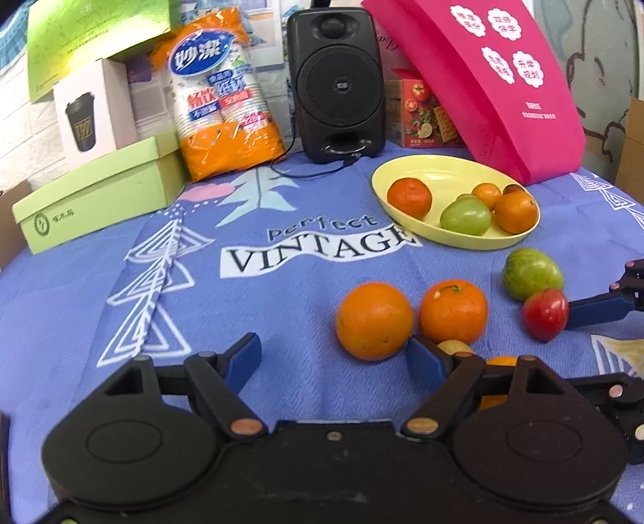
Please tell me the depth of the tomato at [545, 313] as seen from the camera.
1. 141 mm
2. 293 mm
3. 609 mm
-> 1
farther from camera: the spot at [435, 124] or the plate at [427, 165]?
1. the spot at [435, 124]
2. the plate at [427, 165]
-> 1
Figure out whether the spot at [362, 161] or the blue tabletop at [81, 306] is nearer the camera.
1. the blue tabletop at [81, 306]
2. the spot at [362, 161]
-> 1
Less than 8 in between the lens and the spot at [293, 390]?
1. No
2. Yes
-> 2
